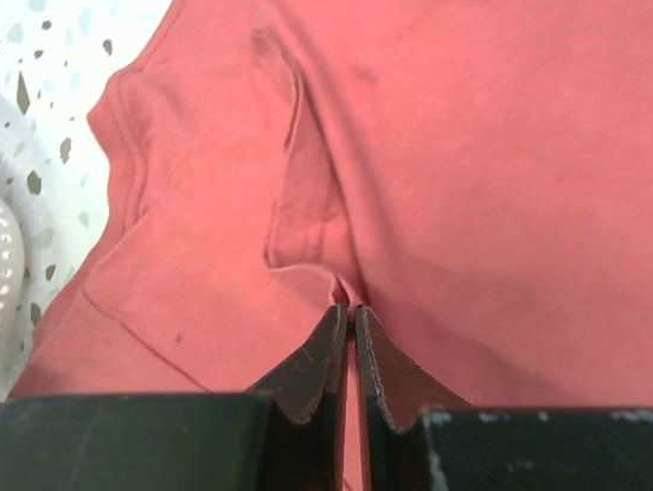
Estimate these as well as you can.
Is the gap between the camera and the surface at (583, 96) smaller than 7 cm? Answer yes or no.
No.

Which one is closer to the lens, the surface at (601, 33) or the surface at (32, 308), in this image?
surface at (601, 33)

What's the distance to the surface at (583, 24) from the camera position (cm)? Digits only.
16.5

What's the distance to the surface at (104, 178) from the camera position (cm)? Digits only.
29.3

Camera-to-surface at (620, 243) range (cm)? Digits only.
15.4

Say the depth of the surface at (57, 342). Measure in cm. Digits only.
28.6

